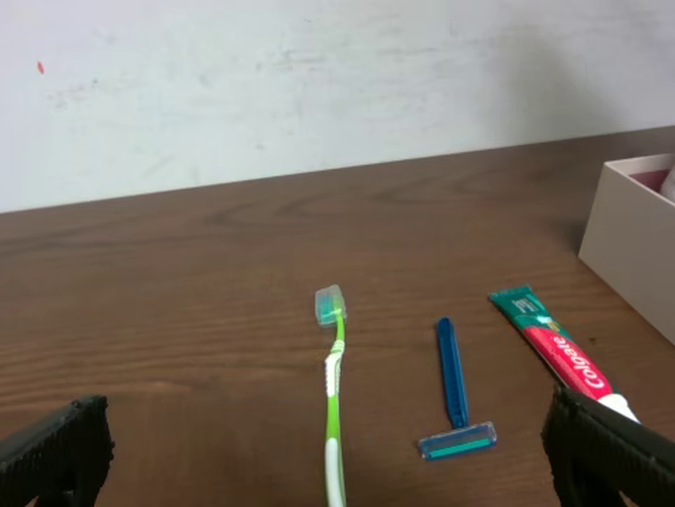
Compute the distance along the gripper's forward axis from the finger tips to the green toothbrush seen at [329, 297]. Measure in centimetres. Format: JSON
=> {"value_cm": 24.9}
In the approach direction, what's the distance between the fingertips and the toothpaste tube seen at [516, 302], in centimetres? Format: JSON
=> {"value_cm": 22.8}
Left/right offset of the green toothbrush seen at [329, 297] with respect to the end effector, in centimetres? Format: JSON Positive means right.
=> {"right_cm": 0.9}
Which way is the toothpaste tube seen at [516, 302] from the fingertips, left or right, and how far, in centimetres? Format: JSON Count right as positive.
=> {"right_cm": 15.3}
